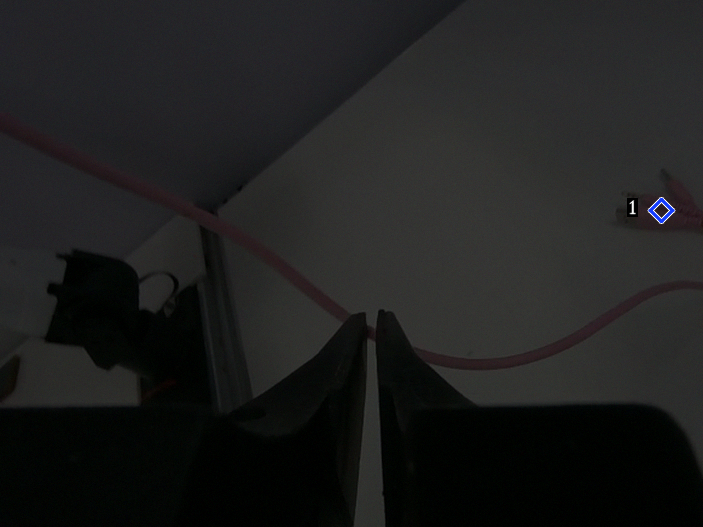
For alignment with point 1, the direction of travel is right.
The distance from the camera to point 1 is 30.9 cm.
